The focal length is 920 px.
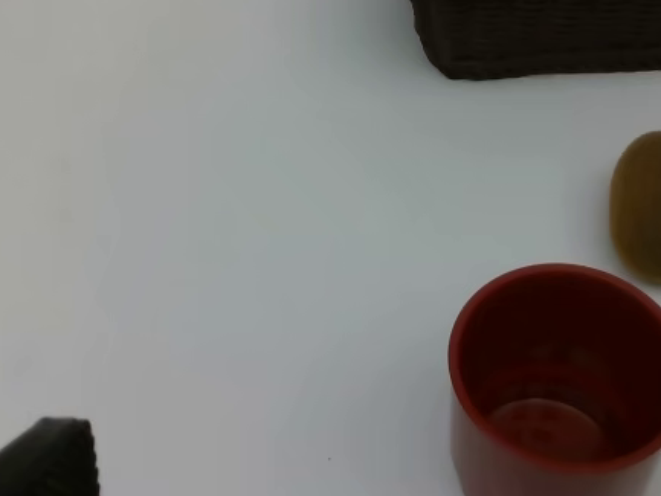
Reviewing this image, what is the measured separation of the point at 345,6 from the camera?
60.0 centimetres

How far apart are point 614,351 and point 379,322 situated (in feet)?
0.40

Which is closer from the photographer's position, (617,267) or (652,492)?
(652,492)

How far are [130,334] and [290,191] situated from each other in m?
0.12

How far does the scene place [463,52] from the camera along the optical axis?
20.57 inches

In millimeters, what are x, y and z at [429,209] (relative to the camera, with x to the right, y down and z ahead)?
(53, -20, 489)

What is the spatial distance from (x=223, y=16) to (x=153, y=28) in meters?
0.04

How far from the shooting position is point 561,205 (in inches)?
19.09

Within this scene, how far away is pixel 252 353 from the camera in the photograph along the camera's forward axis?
0.44 meters

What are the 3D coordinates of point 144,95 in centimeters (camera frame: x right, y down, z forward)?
(-11.1, -9.1, 55.7)

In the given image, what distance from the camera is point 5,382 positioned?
0.44 meters

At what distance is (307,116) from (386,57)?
6.9 centimetres

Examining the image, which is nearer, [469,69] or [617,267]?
[617,267]

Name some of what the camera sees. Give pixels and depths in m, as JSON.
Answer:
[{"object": "red cup", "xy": [571, 403], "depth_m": 0.397}]

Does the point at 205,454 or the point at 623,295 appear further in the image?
the point at 205,454

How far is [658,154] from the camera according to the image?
1.478ft

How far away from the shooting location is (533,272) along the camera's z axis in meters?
0.35

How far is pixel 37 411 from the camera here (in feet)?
1.41
